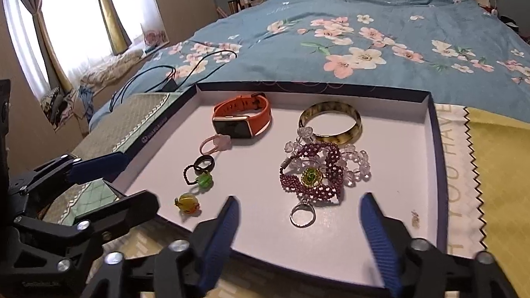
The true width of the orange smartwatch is 63 mm.
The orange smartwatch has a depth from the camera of 231 mm.
